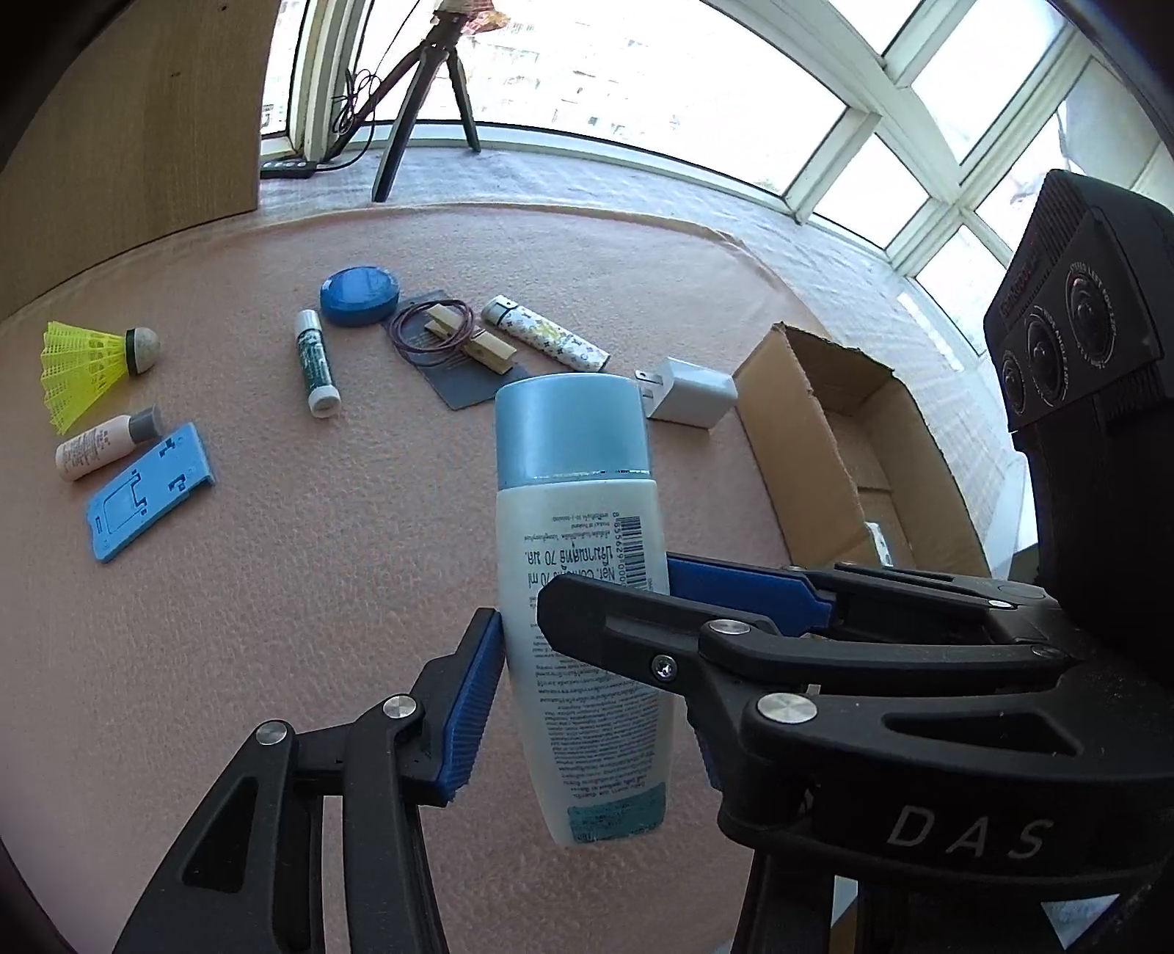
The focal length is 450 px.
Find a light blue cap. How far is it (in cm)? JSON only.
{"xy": [564, 428], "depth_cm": 11.4}
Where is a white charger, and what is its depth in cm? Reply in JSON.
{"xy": [682, 392], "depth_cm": 24.7}
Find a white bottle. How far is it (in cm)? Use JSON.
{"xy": [577, 488], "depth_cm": 11.2}
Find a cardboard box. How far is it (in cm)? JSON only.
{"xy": [837, 468], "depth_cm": 21.6}
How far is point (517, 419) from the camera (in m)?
0.118
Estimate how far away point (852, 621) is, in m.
0.108
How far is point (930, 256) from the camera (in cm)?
104.6
